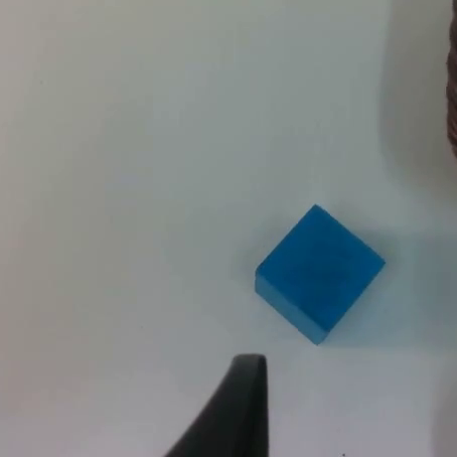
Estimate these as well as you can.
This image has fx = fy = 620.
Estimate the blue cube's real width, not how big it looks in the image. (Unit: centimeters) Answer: 4.8 cm
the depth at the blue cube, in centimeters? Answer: 31.7 cm
